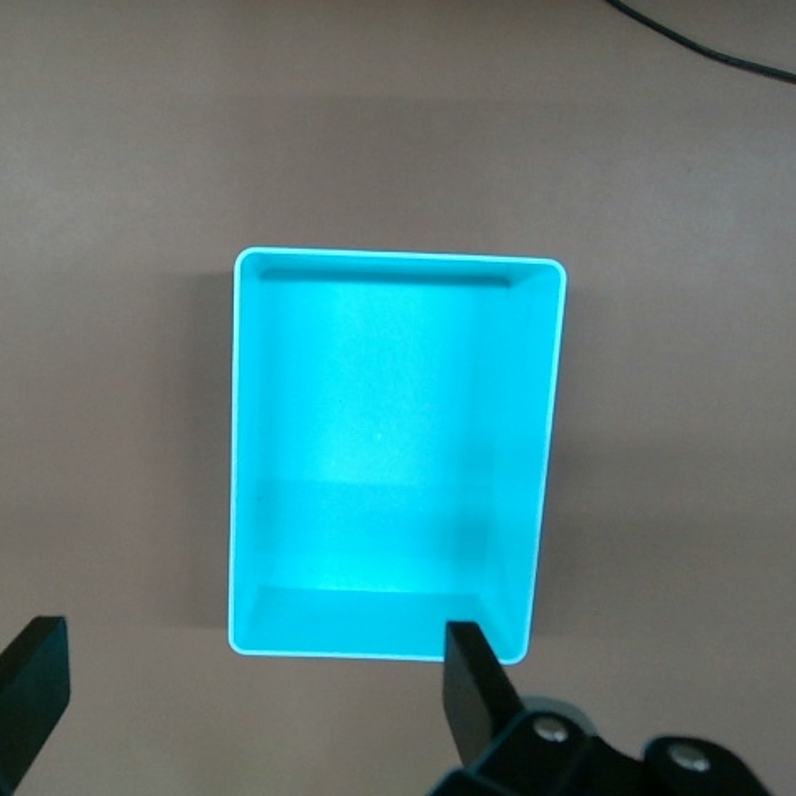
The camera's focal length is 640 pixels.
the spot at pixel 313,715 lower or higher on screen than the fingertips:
lower
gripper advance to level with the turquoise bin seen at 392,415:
41.0 cm
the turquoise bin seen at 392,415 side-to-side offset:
right 9.3 cm
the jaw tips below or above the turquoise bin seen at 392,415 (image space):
below
